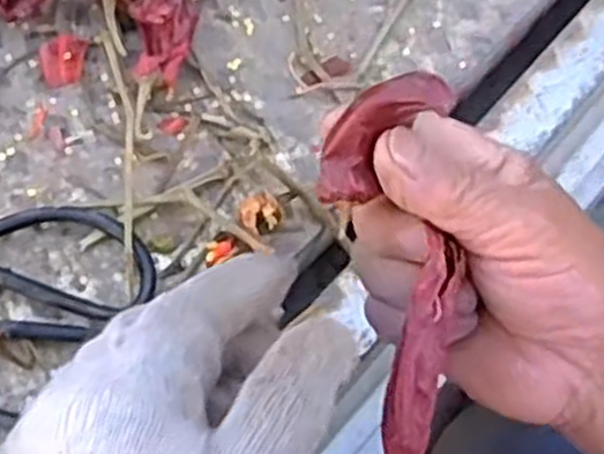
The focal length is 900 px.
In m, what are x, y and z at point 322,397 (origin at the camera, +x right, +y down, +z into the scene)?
(0.006, 0.053, 0.279)

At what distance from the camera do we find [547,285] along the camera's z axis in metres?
0.303

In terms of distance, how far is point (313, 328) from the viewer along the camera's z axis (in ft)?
0.927

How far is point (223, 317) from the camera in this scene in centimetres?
29.8

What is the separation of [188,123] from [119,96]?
0.039 meters

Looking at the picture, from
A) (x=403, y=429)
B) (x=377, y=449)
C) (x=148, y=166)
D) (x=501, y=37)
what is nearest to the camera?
(x=403, y=429)

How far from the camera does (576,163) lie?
73.6cm

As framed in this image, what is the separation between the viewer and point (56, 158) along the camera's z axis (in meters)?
0.454

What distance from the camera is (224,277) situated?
0.310m

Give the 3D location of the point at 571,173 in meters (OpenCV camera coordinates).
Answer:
(0.221, -0.044, 0.735)

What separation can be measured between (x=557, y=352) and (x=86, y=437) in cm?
16.3

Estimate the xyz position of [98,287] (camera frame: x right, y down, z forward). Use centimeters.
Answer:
(-9.7, 2.9, 42.9)

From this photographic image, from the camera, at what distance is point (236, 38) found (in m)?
0.491

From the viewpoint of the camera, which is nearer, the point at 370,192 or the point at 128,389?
the point at 128,389

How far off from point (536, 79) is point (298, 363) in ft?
0.986

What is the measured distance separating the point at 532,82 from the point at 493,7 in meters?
0.049

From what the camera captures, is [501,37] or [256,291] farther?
[501,37]

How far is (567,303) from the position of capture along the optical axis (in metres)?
0.304

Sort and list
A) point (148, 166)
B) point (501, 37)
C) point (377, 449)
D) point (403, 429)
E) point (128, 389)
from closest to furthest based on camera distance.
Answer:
point (128, 389) → point (403, 429) → point (148, 166) → point (501, 37) → point (377, 449)

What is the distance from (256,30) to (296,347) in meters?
0.260

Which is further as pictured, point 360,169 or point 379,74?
point 379,74

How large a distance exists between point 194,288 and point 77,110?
0.198 m

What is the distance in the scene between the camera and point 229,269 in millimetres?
315
